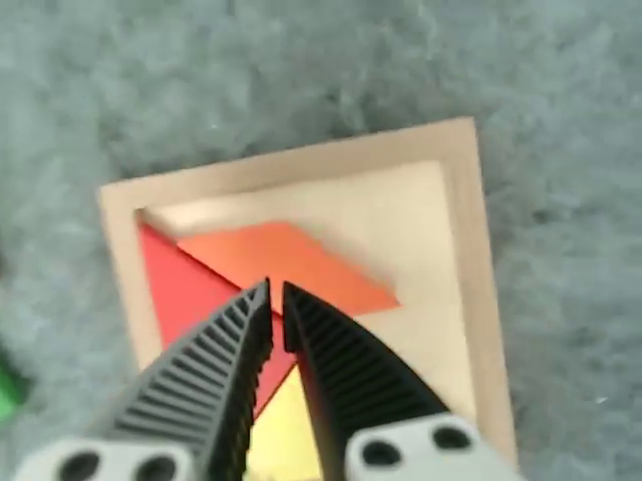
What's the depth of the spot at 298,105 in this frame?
approx. 15.5 centimeters

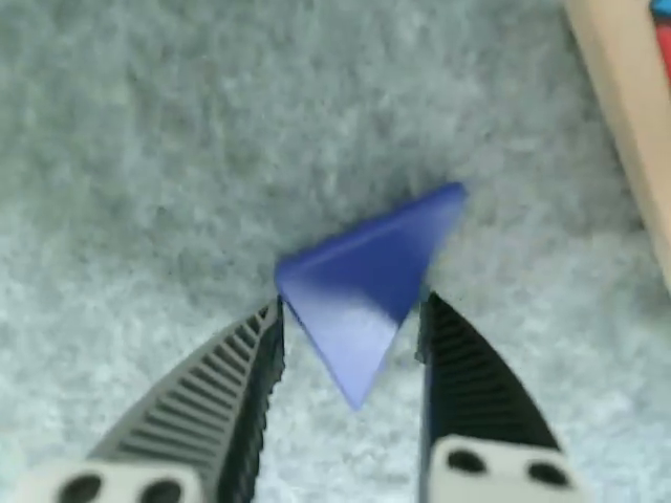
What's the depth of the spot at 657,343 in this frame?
approx. 14.5 centimeters

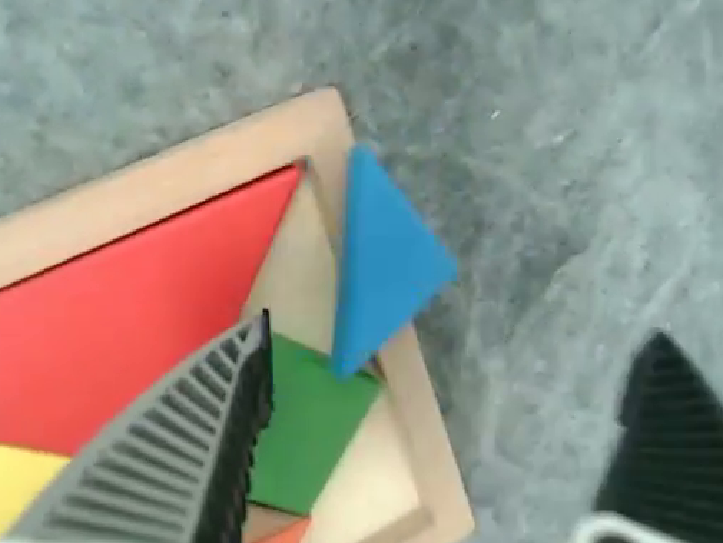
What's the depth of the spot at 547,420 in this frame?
approx. 19.0 centimeters

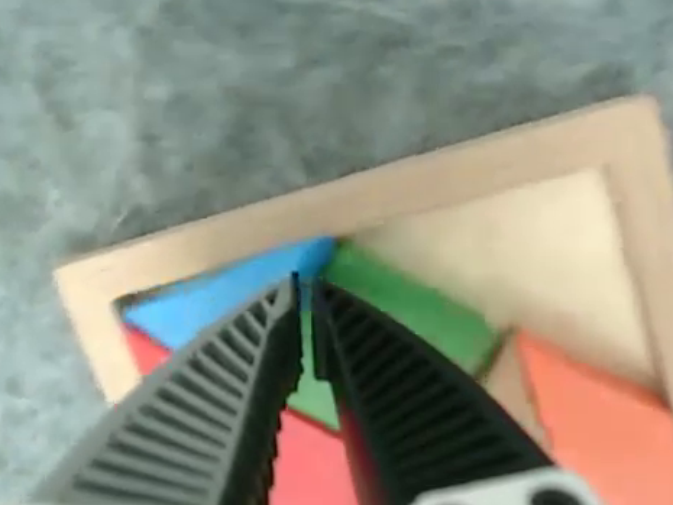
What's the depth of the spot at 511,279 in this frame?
approx. 13.3 centimeters

